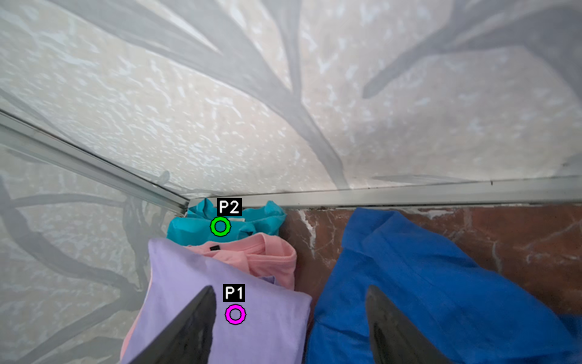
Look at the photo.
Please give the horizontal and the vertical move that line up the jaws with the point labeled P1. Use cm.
Translate 5.1 cm left and 10.9 cm down.

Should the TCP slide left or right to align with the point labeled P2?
Left, that's it.

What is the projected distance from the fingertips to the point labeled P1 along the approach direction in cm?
Around 6.2 cm forward.

